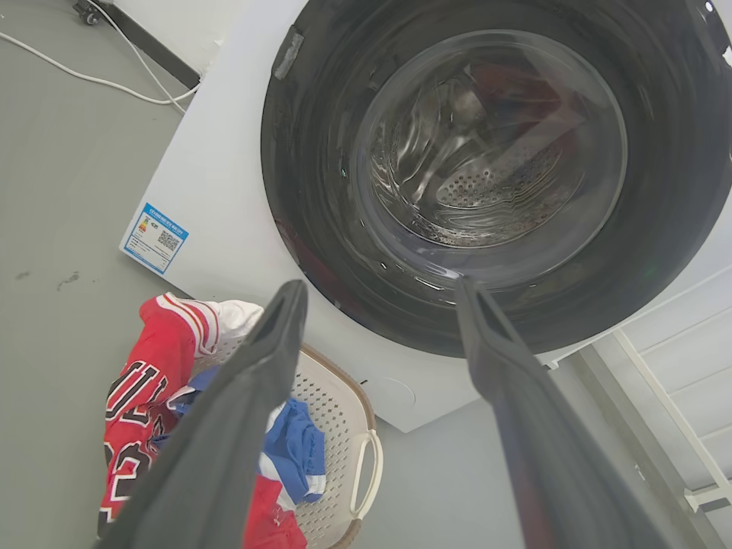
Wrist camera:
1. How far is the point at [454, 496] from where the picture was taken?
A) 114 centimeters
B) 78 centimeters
B
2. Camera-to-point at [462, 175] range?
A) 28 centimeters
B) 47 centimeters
B
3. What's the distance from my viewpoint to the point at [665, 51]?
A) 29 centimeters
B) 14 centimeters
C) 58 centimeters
A
